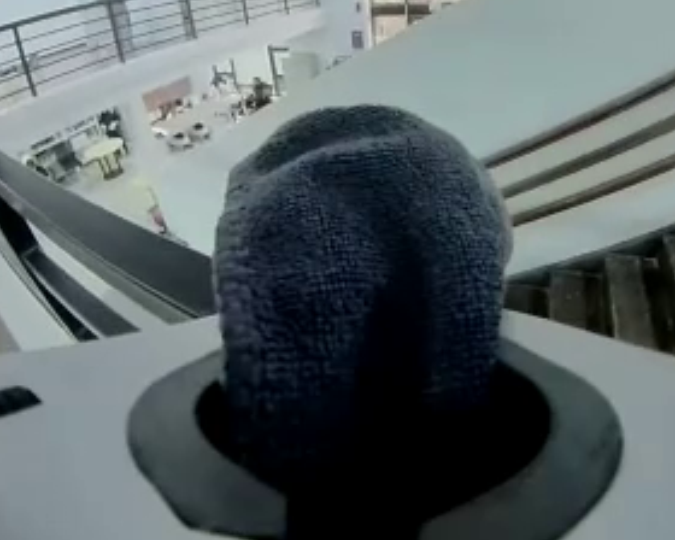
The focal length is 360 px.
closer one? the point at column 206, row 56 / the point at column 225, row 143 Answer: the point at column 225, row 143
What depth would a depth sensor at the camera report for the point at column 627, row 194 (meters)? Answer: 1.24 m
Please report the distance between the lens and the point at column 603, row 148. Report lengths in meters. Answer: 1.17 m
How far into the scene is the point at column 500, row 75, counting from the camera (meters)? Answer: 1.22 m
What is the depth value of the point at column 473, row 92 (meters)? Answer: 1.33 m
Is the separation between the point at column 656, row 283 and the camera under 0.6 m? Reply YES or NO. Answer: NO
